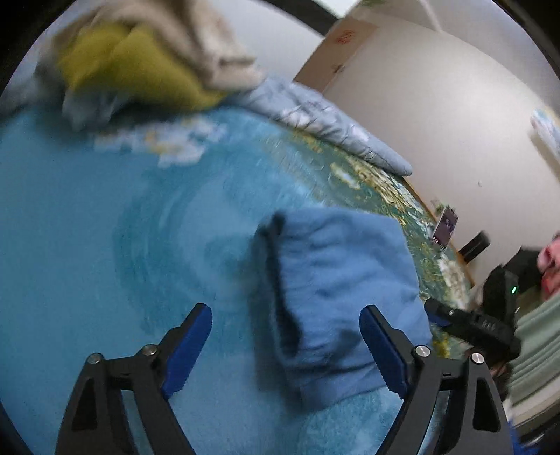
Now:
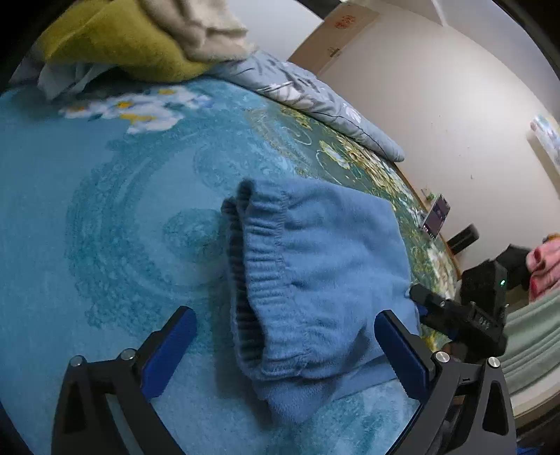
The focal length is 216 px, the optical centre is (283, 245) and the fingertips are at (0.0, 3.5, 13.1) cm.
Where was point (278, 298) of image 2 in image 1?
[307, 304]
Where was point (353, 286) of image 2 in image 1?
[367, 293]
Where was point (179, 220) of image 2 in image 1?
[217, 243]
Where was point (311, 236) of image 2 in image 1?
[331, 254]
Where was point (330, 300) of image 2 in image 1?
[348, 304]
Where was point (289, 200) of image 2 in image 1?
[312, 226]
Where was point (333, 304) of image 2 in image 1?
[352, 307]
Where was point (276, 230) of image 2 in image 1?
[303, 251]
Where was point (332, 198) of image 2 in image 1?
[347, 221]
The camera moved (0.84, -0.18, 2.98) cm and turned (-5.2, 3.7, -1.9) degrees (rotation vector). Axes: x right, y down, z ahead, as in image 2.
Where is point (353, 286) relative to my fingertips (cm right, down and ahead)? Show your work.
In image 1: (367, 293)
Lens distortion: too large to triangulate
Depth by eye ≈ 13.9 cm
Right of the camera ≈ 4.8 cm
Down from the camera ≈ 2.7 cm
From the fingertips = (right, down, depth) − fingertips = (4.8, 2.7, 13.9) − (0.0, 3.5, 13.1) = (4.8, -0.8, 0.8) cm
Between the fingers? maybe
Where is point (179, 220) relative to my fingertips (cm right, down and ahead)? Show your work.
In image 1: (217, 243)
Lens distortion: too large to triangulate
Depth by eye ≈ 14.2 cm
Right of the camera ≈ -7.5 cm
Down from the camera ≈ -1.8 cm
From the fingertips = (right, down, depth) − fingertips = (-7.5, -1.8, 14.2) − (0.0, 3.5, 13.1) = (-7.5, -5.3, 1.1) cm
Between the fingers? no
